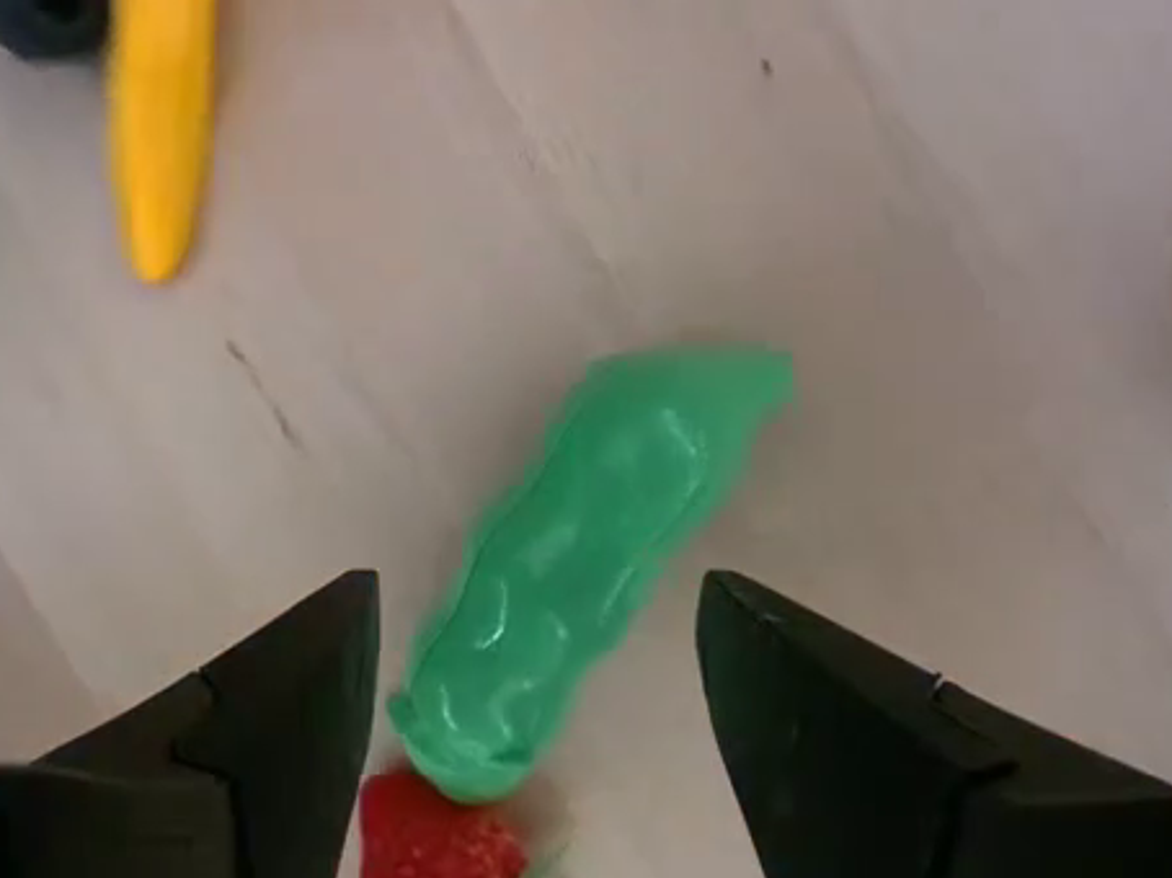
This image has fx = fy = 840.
- For a two-finger grasp, how wide is the green cucumber near 579,571?
A. 3 centimeters
B. 9 centimeters
C. 5 centimeters
D. 16 centimeters
- A. 3 centimeters
- Please estimate the real-world length of the green cucumber near 579,571, taking its longest visible dimension.
A. 8 centimeters
B. 4 centimeters
- A. 8 centimeters
- which one is more distant the green cucumber near 579,571 or the strawberry near 437,848
A. the strawberry
B. the green cucumber
- A. the strawberry
- How far are the green cucumber near 579,571 and the strawberry near 437,848 from each other?
A. 6 centimeters
B. 11 centimeters
- A. 6 centimeters
